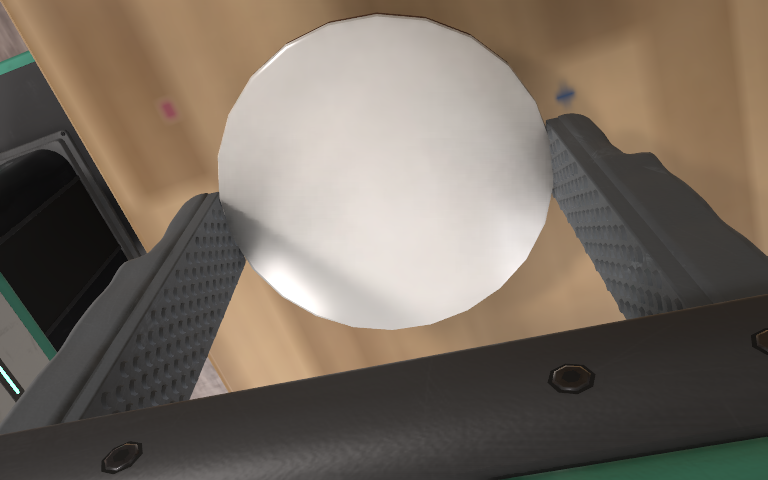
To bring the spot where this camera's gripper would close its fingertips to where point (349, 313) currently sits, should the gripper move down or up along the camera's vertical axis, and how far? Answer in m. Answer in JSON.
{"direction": "down", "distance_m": 0.036}

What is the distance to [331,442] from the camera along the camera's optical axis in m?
0.067

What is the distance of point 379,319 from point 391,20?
0.289 feet

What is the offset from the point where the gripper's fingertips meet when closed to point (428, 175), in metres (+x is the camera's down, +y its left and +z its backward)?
(-0.005, -0.011, 0.007)

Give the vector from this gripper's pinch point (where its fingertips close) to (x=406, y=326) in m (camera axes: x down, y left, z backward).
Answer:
(0.040, -0.006, -0.015)

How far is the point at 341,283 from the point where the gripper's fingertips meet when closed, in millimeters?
31

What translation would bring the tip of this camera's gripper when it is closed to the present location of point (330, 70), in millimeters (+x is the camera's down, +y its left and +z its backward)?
(-30, 15, 20)

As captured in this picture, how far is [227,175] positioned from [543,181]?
0.286ft

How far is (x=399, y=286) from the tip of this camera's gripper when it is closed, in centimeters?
2.9

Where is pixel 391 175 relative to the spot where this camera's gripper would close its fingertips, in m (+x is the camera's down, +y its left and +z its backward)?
(-0.005, -0.001, 0.007)

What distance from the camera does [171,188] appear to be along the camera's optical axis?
23.3 cm

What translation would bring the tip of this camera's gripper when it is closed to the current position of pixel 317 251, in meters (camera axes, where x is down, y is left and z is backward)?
(0.016, 0.020, -0.003)

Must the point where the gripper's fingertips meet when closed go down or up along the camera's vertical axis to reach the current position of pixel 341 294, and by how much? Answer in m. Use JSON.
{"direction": "down", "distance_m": 0.030}

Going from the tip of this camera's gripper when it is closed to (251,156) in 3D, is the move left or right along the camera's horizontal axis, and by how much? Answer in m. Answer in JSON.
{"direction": "left", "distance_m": 0.037}

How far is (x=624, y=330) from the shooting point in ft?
0.237

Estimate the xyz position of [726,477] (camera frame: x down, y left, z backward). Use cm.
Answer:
(1.9, -2.8, -5.2)

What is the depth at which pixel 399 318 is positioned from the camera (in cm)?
19.9

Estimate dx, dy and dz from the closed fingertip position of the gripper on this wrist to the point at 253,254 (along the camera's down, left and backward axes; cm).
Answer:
(1.7, 3.9, -0.4)

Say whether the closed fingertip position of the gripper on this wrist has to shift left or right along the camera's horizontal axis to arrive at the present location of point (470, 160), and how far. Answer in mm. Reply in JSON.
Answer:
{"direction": "right", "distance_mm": 23}
